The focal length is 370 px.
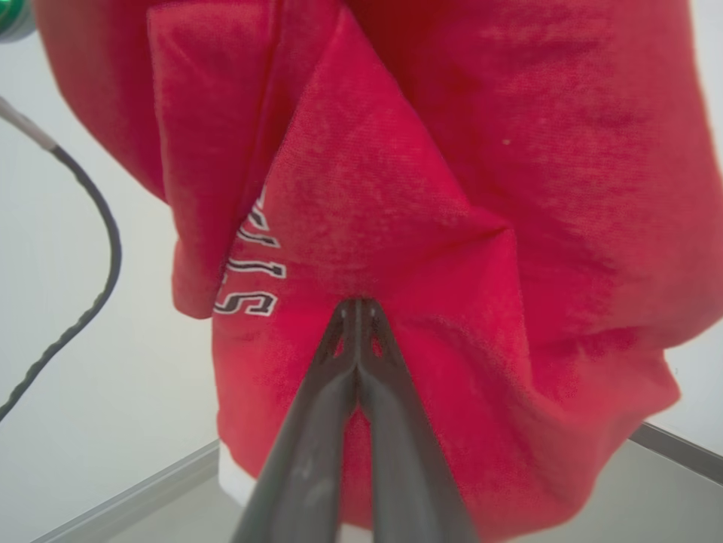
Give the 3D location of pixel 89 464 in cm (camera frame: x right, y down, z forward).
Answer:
(-44.1, 31.2, 57.8)

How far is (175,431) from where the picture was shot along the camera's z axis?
0.657 metres

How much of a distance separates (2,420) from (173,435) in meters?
0.242

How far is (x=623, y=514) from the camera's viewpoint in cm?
51.6

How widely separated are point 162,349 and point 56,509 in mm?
302

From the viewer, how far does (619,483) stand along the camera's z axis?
1.845ft

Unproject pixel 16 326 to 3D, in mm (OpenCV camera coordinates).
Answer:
(-487, 77, 518)

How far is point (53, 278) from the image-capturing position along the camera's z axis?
21.19 inches

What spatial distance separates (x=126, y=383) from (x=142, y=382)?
0.92 inches

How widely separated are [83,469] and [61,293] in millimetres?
287

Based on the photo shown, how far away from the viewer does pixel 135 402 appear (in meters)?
0.612

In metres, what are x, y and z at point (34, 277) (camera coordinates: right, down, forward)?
(-0.462, 0.008, 0.525)

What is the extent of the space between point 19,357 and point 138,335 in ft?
0.506

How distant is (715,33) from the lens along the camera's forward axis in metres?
0.375

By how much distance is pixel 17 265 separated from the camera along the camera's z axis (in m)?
0.511

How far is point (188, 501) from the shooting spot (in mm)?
628

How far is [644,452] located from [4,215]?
3.401 feet

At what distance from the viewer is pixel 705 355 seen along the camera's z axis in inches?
18.83
